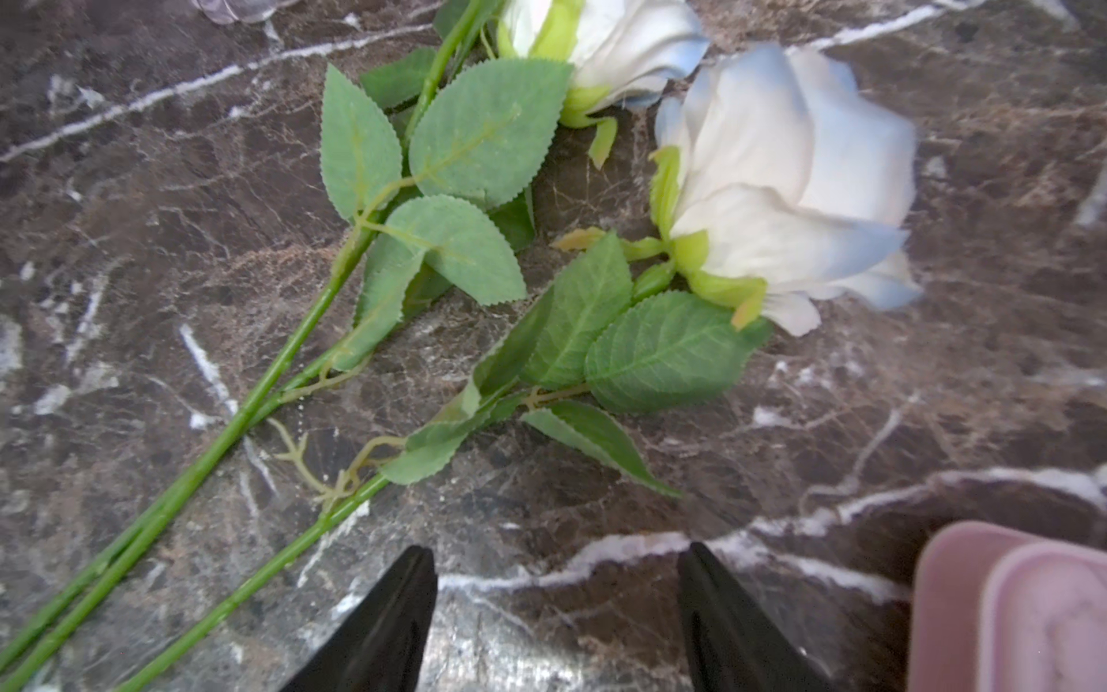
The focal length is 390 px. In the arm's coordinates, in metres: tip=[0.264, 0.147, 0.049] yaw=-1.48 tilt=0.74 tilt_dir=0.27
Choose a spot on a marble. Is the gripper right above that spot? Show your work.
Marble: pixel (905, 421)
Where the gripper would land: (569, 537)
Offset right in the picture ≈ 0.110 m
Offset up in the picture ≈ 0.036 m
Picture right, in the arm's axes = (cos(yaw), sin(yaw)) = (cos(-1.48), sin(-1.48)) = (0.091, -0.996)
Picture up, in the arm's axes = (-sin(yaw), cos(yaw)) = (0.996, 0.091)
Move = offset right × picture right + offset up × picture up = 0.110 × (0.091, -0.996) + 0.036 × (0.996, 0.091) = (0.046, -0.106) m
New position = tip + move = (0.264, 0.147) + (0.046, -0.106) = (0.310, 0.041) m
Distance to move = √(0.046² + (-0.106)²) = 0.116 m
Lined up (within 0.02 m)? 0.116 ≥ 0.02, so no
